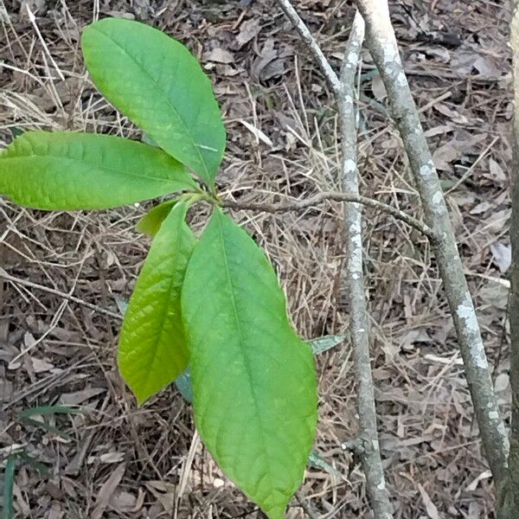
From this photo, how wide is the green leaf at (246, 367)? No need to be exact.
65 mm

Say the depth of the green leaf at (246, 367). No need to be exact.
564 mm

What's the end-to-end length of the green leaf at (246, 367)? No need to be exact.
170 mm

